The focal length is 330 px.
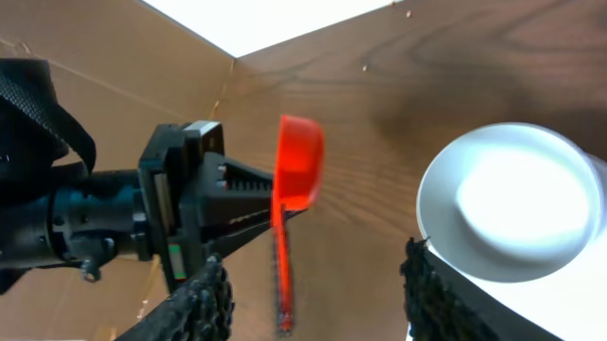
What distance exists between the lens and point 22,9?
0.654 metres

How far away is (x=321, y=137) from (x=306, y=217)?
1.015 feet

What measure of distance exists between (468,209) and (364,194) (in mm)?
158

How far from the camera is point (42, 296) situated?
0.732 meters

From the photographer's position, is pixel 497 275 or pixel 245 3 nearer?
pixel 497 275

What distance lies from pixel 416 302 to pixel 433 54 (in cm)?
42.0

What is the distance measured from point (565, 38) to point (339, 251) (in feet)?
1.106

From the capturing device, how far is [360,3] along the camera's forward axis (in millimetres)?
537

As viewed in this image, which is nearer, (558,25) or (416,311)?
(416,311)

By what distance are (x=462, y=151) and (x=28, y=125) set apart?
11.80 inches

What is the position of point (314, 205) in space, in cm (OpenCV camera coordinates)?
(1.7, 5.2, 49.6)

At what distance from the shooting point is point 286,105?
2.123 feet

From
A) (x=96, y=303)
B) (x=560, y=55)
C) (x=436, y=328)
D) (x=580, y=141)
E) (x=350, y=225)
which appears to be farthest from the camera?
(x=96, y=303)

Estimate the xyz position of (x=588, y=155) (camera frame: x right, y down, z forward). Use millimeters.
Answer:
(238, -12, 267)

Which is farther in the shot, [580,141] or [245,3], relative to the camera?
[245,3]

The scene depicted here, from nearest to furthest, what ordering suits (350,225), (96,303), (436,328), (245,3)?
(436,328) → (350,225) → (245,3) → (96,303)

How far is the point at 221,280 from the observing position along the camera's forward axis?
9.7 centimetres

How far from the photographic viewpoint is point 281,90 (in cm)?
68.3

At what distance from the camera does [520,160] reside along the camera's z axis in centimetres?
26.5

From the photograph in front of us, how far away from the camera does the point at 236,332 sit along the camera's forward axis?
1.759 ft

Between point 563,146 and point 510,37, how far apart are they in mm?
197

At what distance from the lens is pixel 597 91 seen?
0.279 meters

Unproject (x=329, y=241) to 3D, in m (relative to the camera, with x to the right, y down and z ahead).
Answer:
(0.036, 0.097, 0.451)
